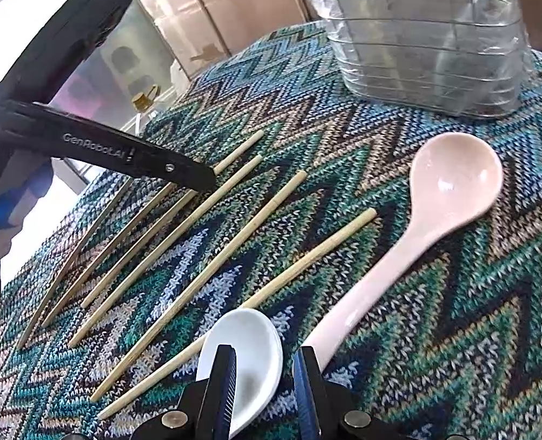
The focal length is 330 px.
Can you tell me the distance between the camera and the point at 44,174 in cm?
16.1

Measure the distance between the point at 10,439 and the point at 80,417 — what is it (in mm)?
101

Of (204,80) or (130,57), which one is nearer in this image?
(204,80)

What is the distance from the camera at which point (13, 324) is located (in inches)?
9.79

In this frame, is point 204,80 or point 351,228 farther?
point 204,80

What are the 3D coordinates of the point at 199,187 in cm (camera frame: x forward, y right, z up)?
(22.3, -4.8, 2.2)

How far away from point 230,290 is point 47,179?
0.128 meters

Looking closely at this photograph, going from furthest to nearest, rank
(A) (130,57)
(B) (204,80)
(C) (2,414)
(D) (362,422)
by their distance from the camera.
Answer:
(A) (130,57), (B) (204,80), (C) (2,414), (D) (362,422)

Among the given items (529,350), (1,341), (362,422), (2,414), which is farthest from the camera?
(1,341)

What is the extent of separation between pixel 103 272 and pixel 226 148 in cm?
13.8

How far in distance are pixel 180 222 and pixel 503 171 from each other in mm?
211

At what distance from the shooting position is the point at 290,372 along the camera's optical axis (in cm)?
13.6

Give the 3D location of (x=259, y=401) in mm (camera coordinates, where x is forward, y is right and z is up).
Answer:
(123, -5, -75)

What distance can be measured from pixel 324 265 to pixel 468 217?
0.076 m

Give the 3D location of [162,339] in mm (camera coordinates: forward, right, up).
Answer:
(171, -61, -66)

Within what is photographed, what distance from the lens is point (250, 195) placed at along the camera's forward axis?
0.218 metres

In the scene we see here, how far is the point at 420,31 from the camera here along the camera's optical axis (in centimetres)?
16.4

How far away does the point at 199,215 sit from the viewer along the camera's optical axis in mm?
223

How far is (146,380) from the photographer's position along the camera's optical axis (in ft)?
0.500

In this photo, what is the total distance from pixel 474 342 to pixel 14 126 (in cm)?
22.6

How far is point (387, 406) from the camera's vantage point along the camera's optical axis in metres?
0.111

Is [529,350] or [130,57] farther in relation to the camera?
[130,57]

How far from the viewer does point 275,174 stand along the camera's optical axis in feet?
0.730
